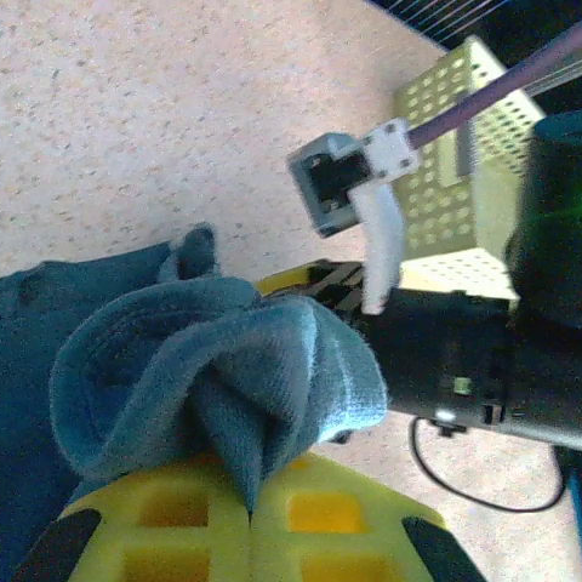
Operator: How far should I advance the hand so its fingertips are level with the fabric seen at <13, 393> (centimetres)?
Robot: Around 9.8 centimetres forward.
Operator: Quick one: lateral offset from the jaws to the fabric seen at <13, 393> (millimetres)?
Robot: 106 millimetres left.
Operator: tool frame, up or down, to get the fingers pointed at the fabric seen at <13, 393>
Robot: Shift down.
